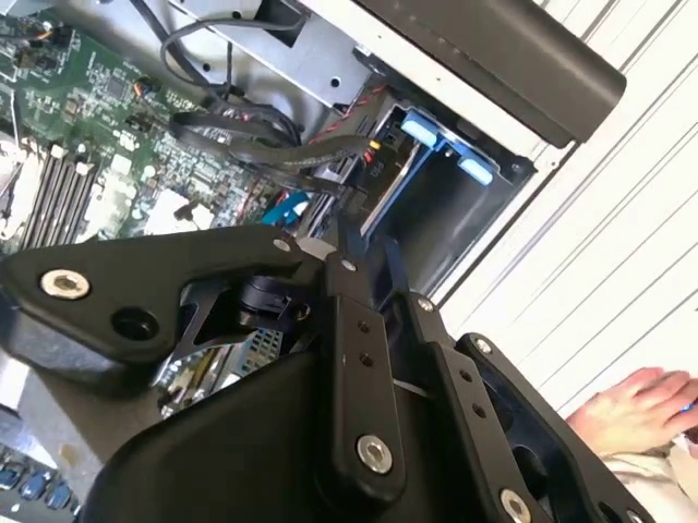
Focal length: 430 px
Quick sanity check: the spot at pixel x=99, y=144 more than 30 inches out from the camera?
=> no
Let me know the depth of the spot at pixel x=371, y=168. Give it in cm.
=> 20.4 centimetres
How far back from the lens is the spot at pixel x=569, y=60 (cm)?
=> 16.7 centimetres
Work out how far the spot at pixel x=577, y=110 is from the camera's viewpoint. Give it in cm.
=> 17.1 centimetres
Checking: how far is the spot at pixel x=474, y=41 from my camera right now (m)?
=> 0.163 metres
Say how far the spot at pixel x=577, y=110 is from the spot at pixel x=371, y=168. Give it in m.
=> 0.089 metres
